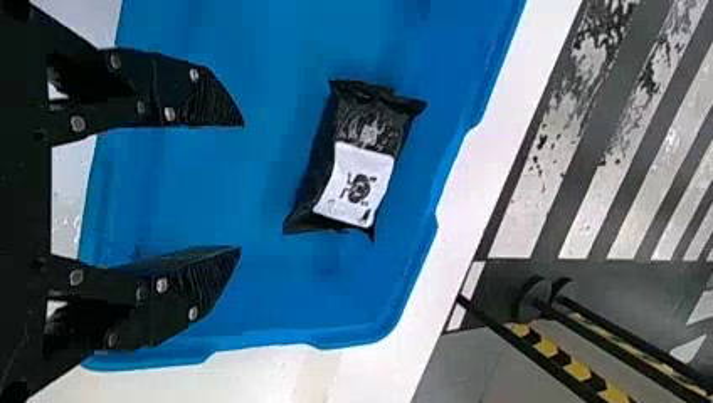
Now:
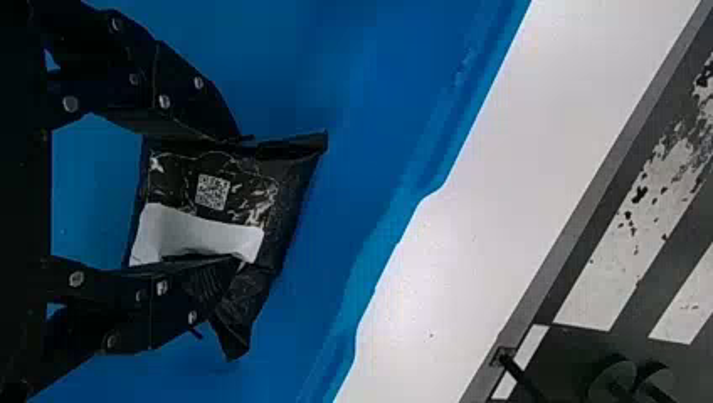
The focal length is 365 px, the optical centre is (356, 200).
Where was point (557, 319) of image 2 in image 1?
[491, 254]
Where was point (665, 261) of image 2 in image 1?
[564, 194]
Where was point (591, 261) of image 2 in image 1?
[512, 201]
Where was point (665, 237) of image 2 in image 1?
[562, 175]
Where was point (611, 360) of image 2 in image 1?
[533, 281]
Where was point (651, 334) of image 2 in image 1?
[560, 255]
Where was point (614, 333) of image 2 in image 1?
[533, 258]
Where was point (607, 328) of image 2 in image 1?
[528, 255]
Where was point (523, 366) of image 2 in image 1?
[469, 297]
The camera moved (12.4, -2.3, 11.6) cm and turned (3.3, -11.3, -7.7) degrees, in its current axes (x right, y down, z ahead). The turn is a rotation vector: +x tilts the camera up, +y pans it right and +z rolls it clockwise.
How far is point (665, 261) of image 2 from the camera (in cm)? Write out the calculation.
Same point in image 1: (564, 194)
Lens distortion: small
Corrected for the turn = (564, 194) rotated by (-3.3, 11.3, 7.7) degrees = (671, 253)
Shift in y = 253 - 261 = -8 px, too small to triangulate
Estimated depth ≈ 166.5 cm
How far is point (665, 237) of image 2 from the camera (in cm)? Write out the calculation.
Same point in image 1: (562, 175)
Lens distortion: small
Corrected for the turn = (562, 175) rotated by (-3.3, 11.3, 7.7) degrees = (670, 231)
Shift in y = 231 - 237 = -6 px, too small to triangulate
Estimated depth ≈ 160.0 cm
